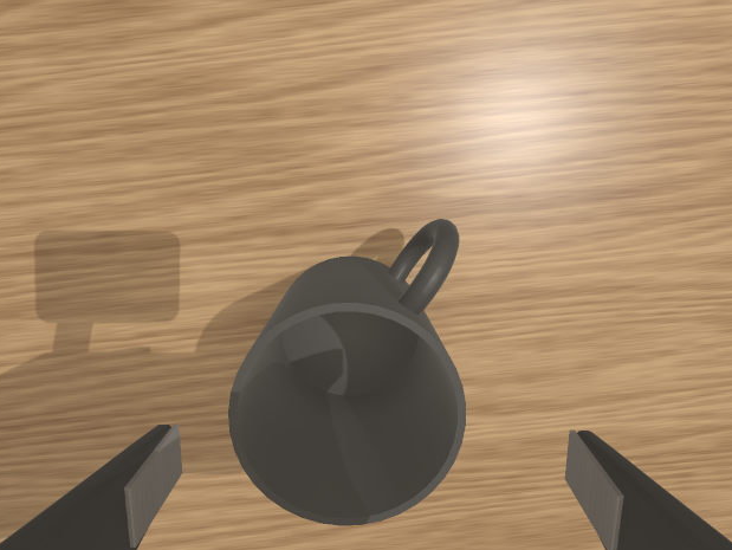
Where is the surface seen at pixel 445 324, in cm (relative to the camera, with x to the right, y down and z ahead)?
(4.5, 2.8, 29.2)

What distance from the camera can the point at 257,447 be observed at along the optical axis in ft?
0.635

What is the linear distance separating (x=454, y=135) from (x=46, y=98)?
0.212 meters

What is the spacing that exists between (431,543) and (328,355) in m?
0.137

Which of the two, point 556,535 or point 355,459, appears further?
point 556,535

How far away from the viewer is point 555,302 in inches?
11.45

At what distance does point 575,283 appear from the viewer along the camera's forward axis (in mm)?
289

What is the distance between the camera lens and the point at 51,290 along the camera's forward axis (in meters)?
0.283

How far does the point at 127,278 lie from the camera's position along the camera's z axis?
28.3cm

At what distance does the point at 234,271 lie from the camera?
0.930 feet

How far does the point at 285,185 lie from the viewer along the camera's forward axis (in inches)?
10.87

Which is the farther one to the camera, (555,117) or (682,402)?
(682,402)

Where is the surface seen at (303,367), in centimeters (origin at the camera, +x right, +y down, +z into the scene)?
(-3.5, 5.2, 29.0)

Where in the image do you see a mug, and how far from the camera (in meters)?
[352, 389], 0.293 meters

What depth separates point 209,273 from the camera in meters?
0.283

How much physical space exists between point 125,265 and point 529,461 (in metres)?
0.258

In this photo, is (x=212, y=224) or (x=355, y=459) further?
(x=212, y=224)

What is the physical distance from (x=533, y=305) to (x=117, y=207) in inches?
9.24
